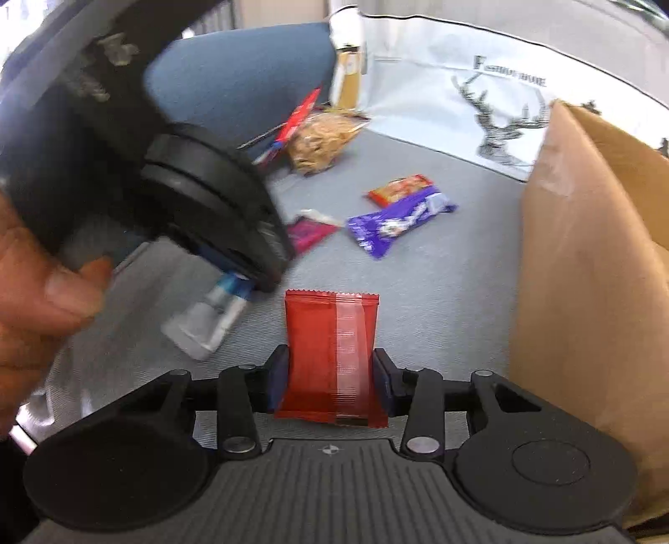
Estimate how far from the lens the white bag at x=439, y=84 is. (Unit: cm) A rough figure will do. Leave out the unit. 42
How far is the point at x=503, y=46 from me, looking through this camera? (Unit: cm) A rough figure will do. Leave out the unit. 35
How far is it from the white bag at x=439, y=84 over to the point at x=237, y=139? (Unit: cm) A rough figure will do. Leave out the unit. 35
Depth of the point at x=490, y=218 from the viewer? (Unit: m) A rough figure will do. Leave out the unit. 0.28
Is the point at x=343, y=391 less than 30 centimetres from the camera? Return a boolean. true
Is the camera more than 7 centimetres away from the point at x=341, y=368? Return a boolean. true
